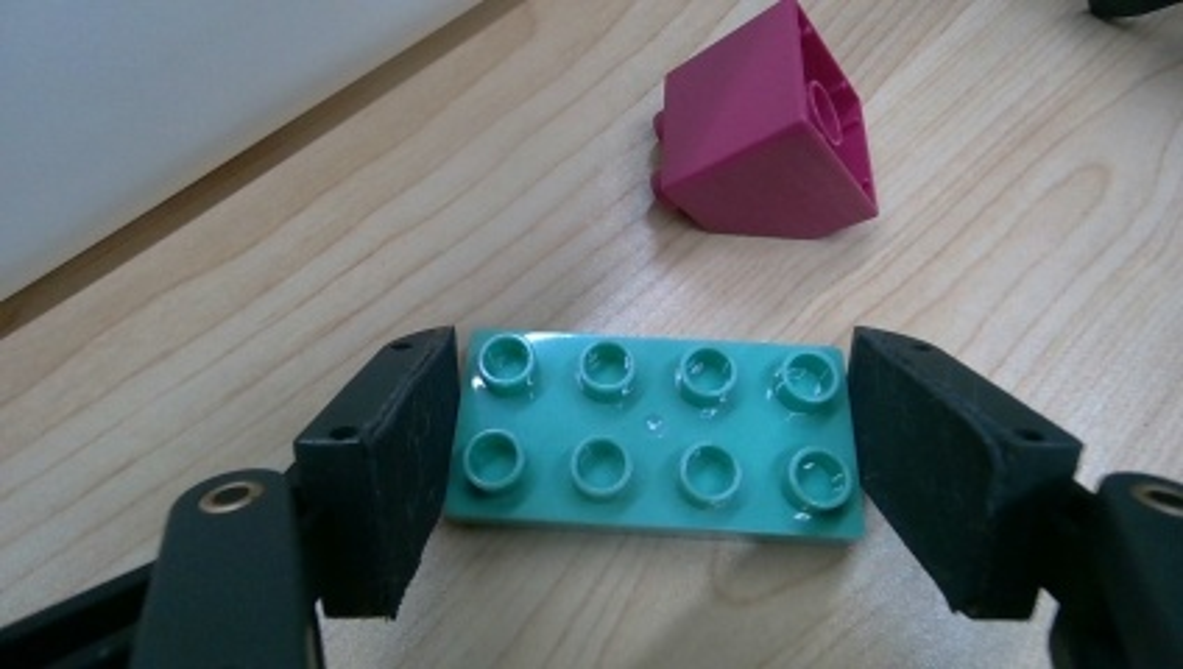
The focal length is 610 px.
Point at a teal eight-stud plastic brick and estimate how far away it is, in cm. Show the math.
Position in the image: (671, 436)
Edges: (459, 424), (852, 444)
Apparent size = √((852 − 459)² + (444 − 424)²) = 394 px
True size ≈ 5.7 cm
Depth = focal length × true size ÷ apparent size = 610 × 5.7 ÷ 394 = 8.8 cm
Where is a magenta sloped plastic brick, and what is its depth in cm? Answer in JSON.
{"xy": [757, 124], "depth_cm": 10.2}
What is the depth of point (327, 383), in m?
0.11
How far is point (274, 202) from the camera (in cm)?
12.8
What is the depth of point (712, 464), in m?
0.09
